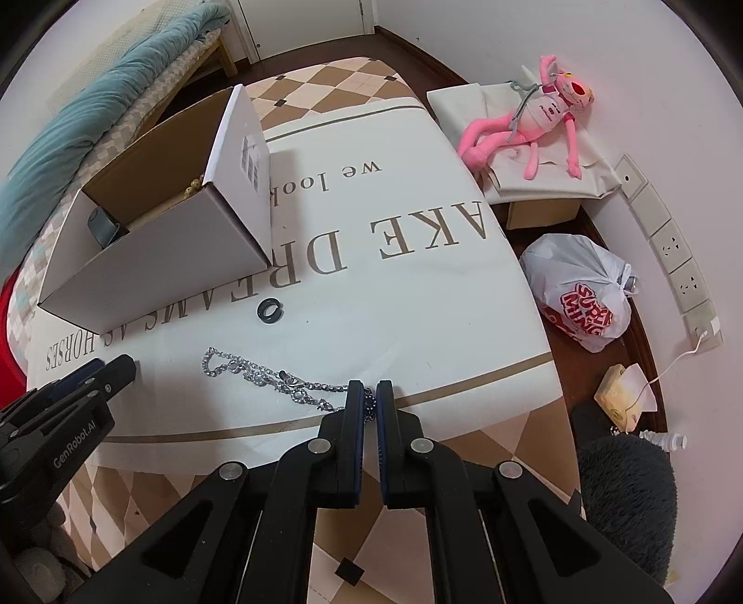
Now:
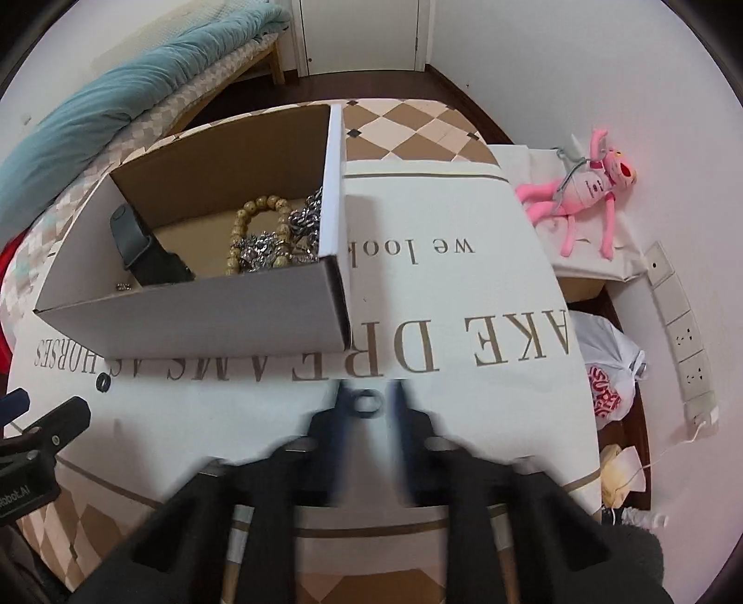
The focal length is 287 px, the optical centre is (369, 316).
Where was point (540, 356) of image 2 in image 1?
[451, 243]
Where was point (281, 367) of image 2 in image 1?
[223, 293]
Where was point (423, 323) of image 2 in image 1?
[332, 234]
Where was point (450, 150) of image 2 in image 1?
[365, 95]
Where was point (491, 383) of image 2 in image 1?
[398, 271]
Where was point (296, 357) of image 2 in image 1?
[234, 283]
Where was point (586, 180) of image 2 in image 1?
[540, 105]
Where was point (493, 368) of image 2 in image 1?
[400, 258]
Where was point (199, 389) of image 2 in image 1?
[167, 329]
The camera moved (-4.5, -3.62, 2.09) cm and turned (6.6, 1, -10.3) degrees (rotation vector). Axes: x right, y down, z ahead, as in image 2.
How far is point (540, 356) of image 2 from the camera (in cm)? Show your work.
In image 1: (451, 243)
Lens distortion: too large to triangulate
Estimated depth: about 13.6 cm
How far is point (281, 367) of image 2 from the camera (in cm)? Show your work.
In image 1: (223, 293)
Lens distortion: too large to triangulate
Estimated depth: about 13.6 cm
